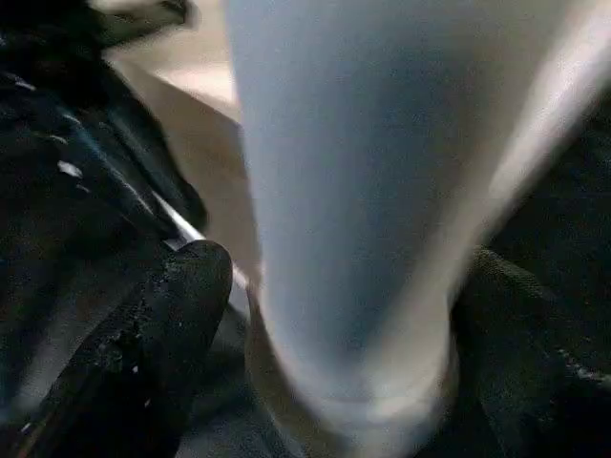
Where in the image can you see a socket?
[382, 420]

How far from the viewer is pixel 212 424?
13.4 centimetres

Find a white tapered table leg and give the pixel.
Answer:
(353, 190)
